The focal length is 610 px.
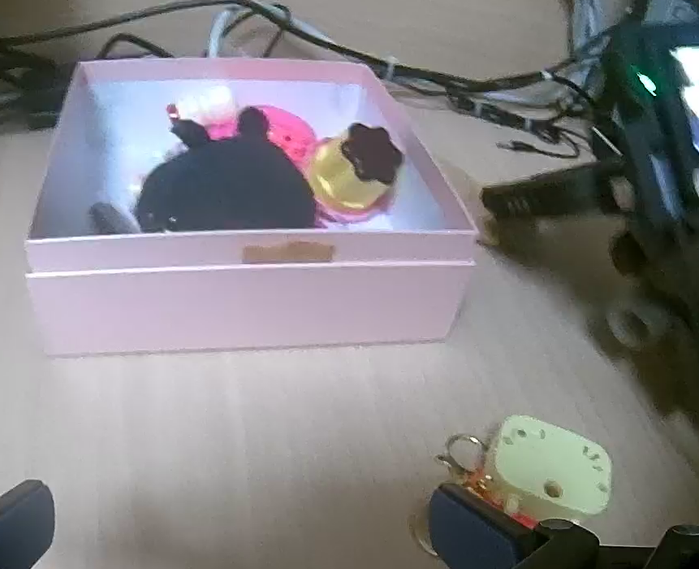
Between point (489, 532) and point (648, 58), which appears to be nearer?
point (489, 532)

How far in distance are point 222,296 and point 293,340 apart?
0.045 meters

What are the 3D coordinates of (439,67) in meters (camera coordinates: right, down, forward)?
(0.088, -0.200, 0.534)

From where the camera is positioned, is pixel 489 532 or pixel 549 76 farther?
pixel 549 76

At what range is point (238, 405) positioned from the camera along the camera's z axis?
0.256 meters

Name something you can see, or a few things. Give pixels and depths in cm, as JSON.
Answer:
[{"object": "black plush", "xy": [222, 185], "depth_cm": 27.2}, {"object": "pink box", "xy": [245, 300], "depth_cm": 25.7}, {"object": "pale green keychain toy", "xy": [549, 474], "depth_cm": 22.8}]

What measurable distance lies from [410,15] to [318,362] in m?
0.352

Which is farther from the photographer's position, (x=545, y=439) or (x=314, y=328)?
(x=314, y=328)

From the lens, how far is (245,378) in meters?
0.267

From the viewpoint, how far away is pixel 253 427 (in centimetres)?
24.8

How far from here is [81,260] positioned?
0.729ft

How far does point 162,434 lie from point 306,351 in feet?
0.265

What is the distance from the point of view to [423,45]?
0.516 metres

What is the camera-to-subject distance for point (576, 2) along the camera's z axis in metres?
0.503

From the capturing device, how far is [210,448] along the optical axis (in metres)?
0.237

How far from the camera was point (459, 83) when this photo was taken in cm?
51.7

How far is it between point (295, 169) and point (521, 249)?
6.51 inches

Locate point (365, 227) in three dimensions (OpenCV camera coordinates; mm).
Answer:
(10, -35, 367)
